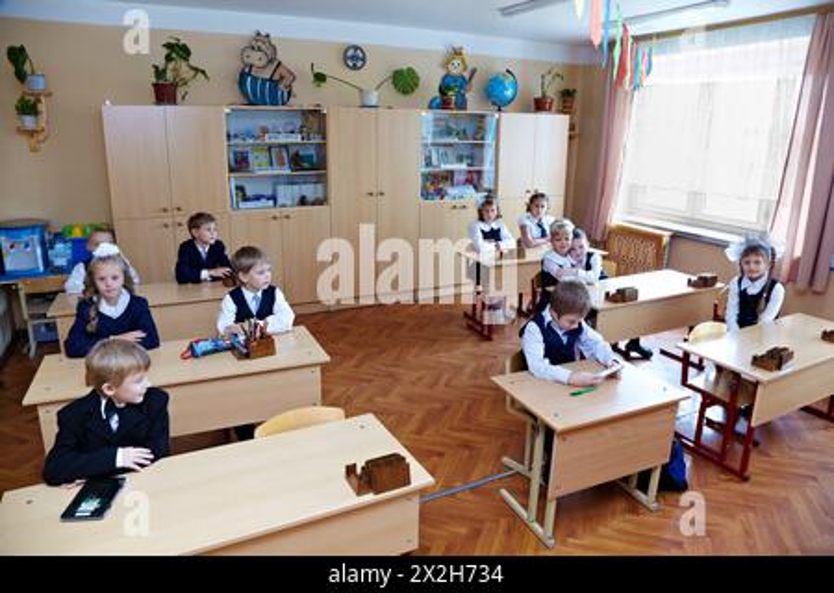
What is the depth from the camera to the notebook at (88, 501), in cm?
179.8
